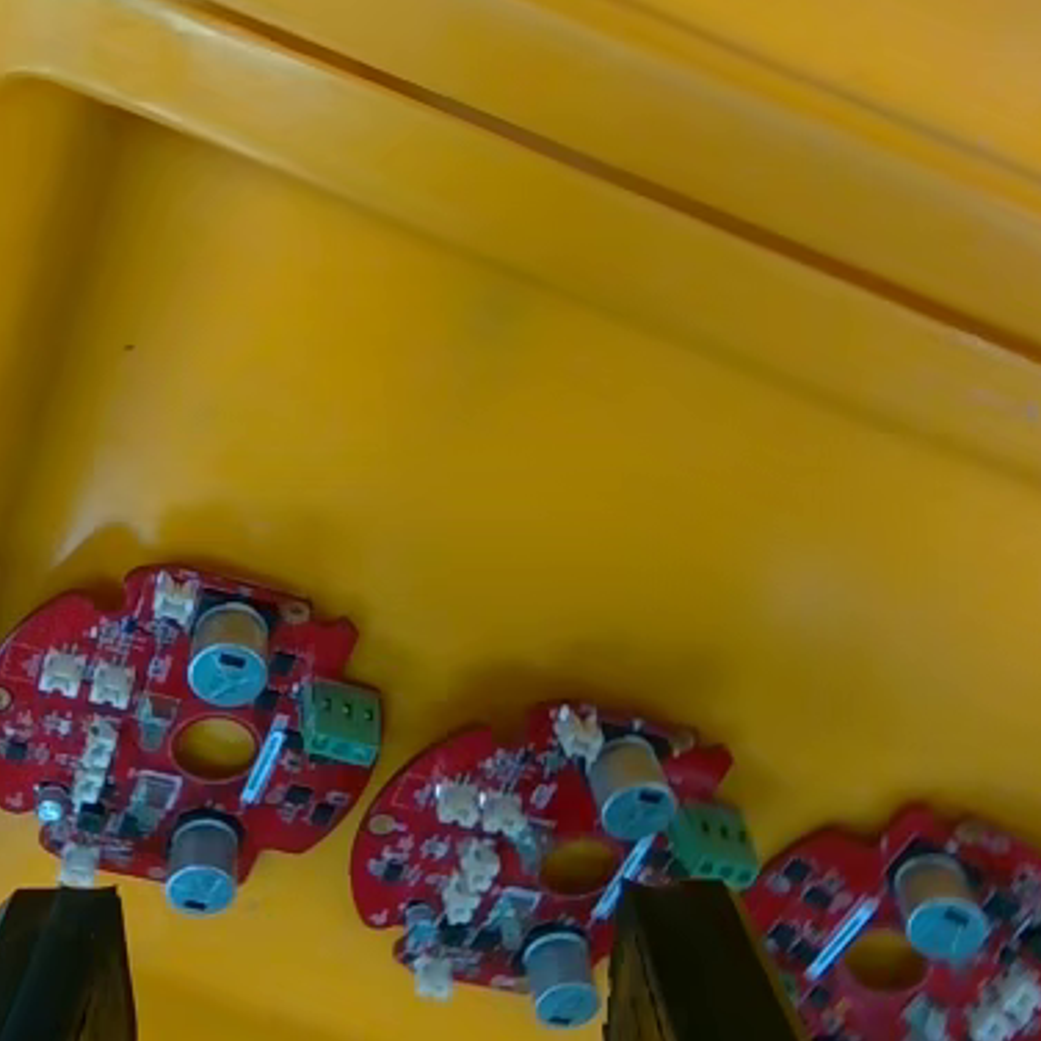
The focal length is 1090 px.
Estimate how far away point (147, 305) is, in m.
0.217
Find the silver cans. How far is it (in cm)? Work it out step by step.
Pixel: (230, 636)
Endpoints: (227, 603), (227, 708)
Span in the image = 708 - 603 = 105 px
Physical span ≈ 2.1 cm
Depth = focal length · physical span / span in the image = 1090 · 2.1 / 105 = 21.8 cm
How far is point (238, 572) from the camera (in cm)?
23.9
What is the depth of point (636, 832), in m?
0.228
